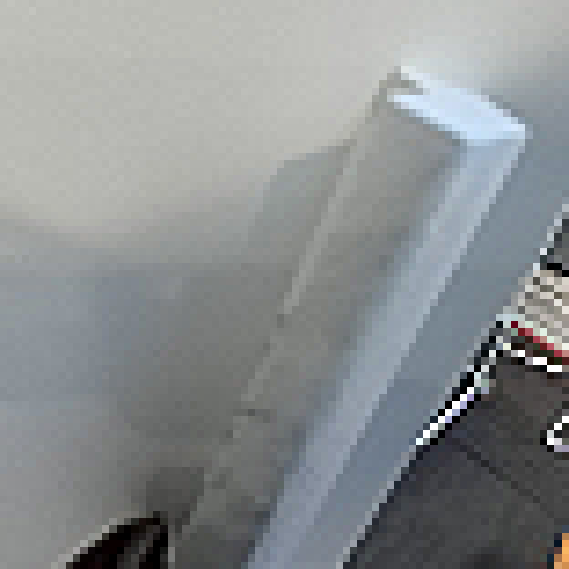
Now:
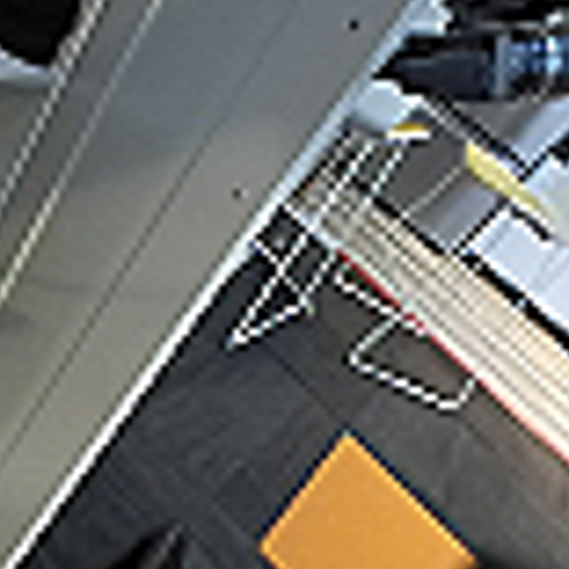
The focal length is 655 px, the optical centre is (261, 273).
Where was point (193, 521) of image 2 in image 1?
out of view
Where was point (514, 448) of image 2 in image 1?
out of view
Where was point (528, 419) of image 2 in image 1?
out of view
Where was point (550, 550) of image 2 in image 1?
out of view
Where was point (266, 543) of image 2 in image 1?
out of view
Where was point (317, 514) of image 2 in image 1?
out of view
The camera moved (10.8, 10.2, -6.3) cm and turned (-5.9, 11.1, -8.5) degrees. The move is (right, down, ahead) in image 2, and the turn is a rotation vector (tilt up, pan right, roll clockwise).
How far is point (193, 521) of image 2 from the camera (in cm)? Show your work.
Match in image 1: out of view, so can't triangulate
Depth ≈ 141.9 cm
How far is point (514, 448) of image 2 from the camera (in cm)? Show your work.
Match in image 1: out of view, so can't triangulate
Depth ≈ 246.1 cm
